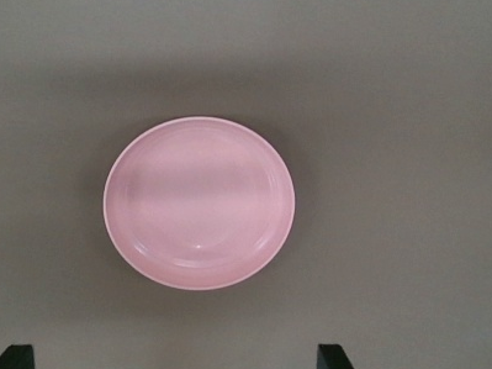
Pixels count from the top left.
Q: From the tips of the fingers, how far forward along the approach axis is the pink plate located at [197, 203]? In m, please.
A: 0.355 m
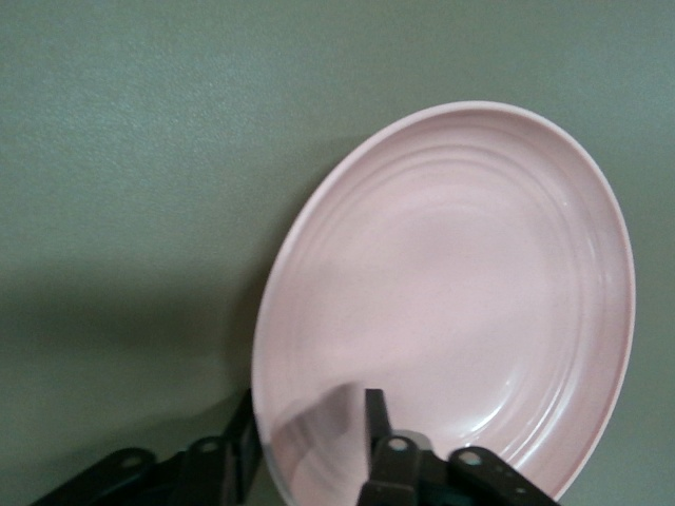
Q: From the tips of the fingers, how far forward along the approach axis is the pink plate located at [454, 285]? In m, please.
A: 0.030 m
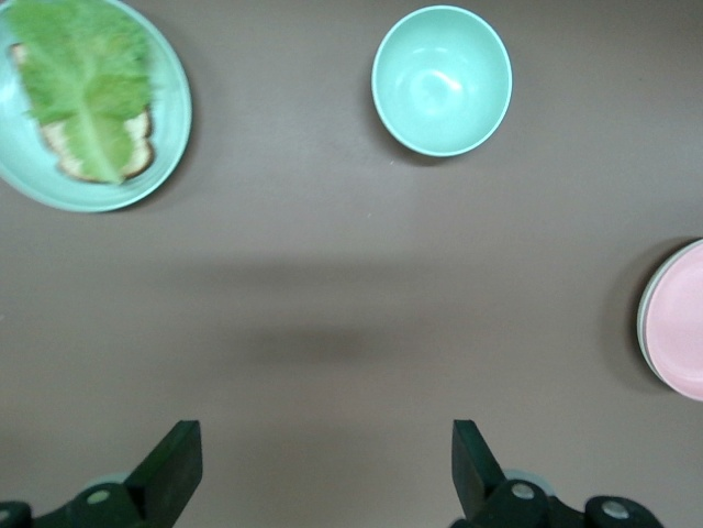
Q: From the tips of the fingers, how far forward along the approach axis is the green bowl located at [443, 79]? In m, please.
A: 0.298 m
